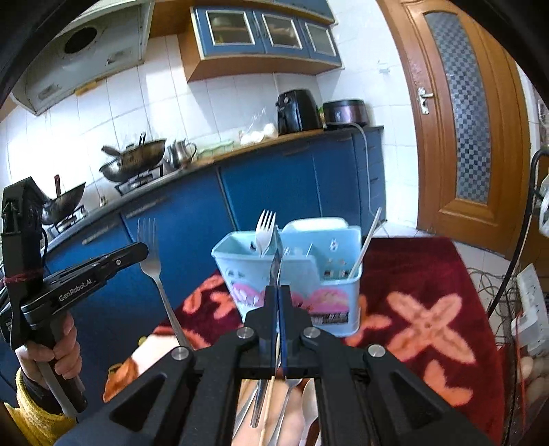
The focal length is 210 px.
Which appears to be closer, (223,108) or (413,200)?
(223,108)

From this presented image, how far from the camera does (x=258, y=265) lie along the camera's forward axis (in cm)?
24.7

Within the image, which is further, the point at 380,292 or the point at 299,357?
the point at 380,292

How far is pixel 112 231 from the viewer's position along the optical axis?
547 mm

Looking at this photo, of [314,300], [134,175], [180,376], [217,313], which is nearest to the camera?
[180,376]

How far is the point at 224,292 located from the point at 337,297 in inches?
10.28

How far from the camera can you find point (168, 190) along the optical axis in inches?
24.95

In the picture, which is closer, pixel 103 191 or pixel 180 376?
pixel 180 376

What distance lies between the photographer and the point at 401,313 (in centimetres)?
26.4

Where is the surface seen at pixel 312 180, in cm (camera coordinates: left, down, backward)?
(-18.6, -28.2, -99.9)

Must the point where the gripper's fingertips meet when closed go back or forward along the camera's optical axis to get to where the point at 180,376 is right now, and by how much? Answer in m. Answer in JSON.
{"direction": "back", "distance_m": 0.075}

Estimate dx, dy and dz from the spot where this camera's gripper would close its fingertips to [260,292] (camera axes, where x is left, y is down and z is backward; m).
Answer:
(0.020, 0.035, -0.141)

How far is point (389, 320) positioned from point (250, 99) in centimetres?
143.3

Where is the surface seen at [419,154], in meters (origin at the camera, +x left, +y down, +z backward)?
(-0.964, -0.558, -1.085)

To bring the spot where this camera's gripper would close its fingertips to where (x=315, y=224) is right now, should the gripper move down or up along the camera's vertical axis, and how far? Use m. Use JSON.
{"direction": "up", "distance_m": 0.063}

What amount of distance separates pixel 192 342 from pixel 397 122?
1629 mm

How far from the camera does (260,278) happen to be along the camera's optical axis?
0.840 feet

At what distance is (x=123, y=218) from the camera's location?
0.56 metres

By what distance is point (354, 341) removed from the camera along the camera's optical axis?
0.25 metres

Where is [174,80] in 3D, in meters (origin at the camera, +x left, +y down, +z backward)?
(0.591, -0.926, -0.872)

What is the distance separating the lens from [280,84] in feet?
4.14

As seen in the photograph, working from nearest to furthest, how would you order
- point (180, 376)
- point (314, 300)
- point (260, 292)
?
1. point (180, 376)
2. point (314, 300)
3. point (260, 292)

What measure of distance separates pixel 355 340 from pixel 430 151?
1364 mm

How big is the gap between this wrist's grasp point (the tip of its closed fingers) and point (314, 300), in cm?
13.3

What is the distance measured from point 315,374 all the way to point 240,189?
0.78 m

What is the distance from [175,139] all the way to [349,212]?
1131 millimetres

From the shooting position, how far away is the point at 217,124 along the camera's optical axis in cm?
112.1
